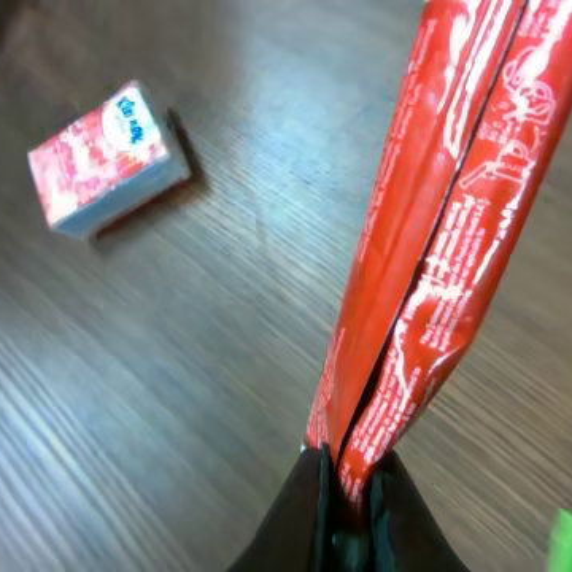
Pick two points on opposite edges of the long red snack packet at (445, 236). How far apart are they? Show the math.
Physical size ≈ 2.3 cm
Edges: (370, 206), (507, 261)
Size in pixels = √((507 - 370)² + (261 - 206)²) = 148 px
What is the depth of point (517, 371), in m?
0.219
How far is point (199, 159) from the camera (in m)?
0.278
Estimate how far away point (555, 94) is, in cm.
6.9
